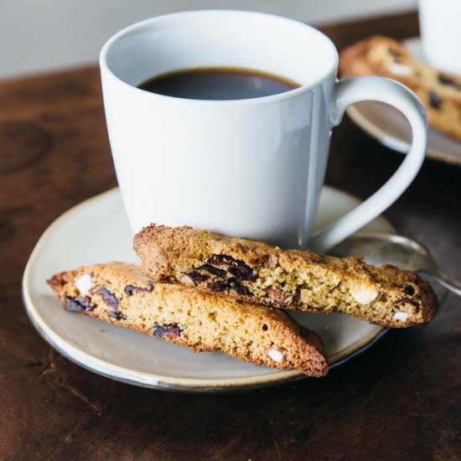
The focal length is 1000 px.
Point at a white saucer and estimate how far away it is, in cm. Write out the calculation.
Location: (143, 350)
Endpoints: (23, 285), (370, 343)
Span in pixels = sqrt((370 - 23)^2 + (343 - 285)^2) = 352 px
Real span: about 12.6 cm
Depth = focal length * real span / span in pixels = 1000 * 12.6 / 352 = 35.8 cm
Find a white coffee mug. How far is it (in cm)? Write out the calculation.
Location: (239, 136)
Endpoints: (103, 93), (417, 168)
Span in pixels = sqrt((417 - 103)^2 + (168 - 93)^2) = 323 px
Real span: about 11.9 cm
Depth = focal length * real span / span in pixels = 1000 * 11.9 / 323 = 36.8 cm
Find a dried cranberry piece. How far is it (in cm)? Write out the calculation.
Location: (235, 266)
Endpoints: (209, 256), (256, 277)
Span in pixels = sqrt((256 - 209)^2 + (277 - 256)^2) = 51 px
Real span: about 1.7 cm
Depth = focal length * real span / span in pixels = 1000 * 1.7 / 51 = 33.3 cm
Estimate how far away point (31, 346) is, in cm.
38.0
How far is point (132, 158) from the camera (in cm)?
36.7
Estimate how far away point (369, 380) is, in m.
0.36
